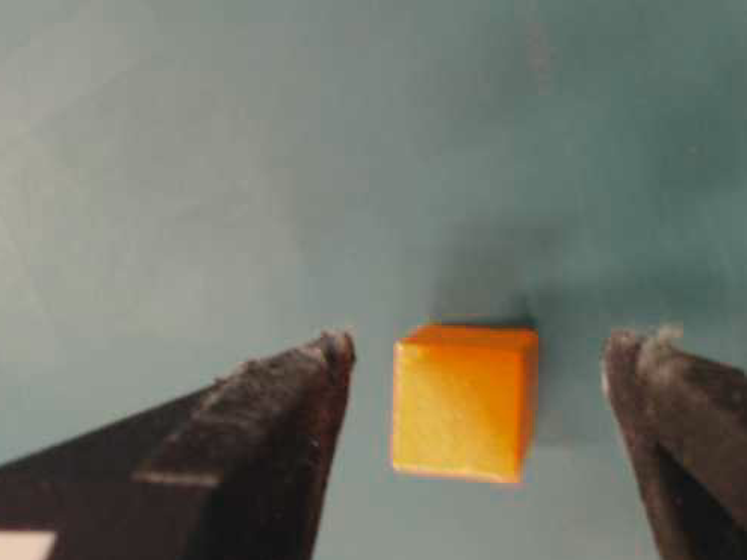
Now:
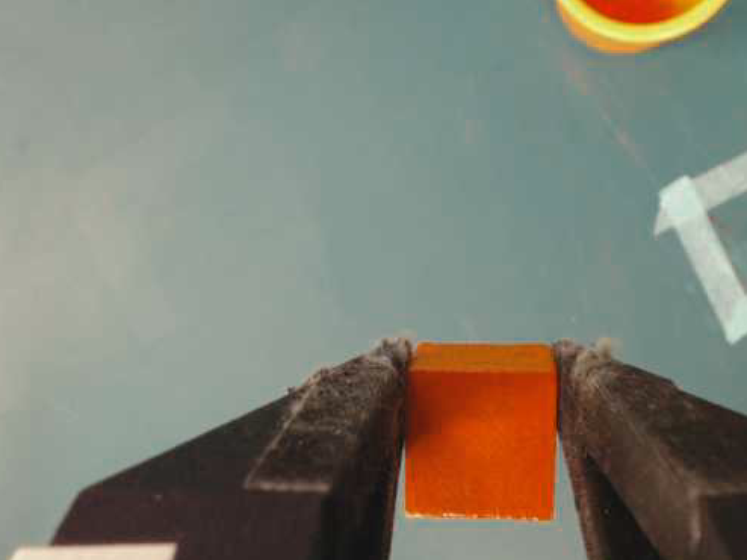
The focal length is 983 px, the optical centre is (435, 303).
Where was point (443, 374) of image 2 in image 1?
moved
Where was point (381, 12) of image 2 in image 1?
out of view
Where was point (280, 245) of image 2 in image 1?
[224, 286]
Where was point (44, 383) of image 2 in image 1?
out of view
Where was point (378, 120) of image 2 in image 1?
[391, 84]
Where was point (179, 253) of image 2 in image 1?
[70, 286]
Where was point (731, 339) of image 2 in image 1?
out of view
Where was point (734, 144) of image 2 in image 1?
out of view
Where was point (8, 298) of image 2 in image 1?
out of view
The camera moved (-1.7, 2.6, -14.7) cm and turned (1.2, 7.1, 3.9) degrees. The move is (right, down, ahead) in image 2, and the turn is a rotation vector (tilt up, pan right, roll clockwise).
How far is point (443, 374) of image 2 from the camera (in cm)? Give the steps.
Same point in image 1: it moved, so can't triangulate
Depth by eye: about 14.1 cm
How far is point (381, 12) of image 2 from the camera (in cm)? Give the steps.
Same point in image 1: out of view, so can't triangulate
Depth by eye: about 34.0 cm
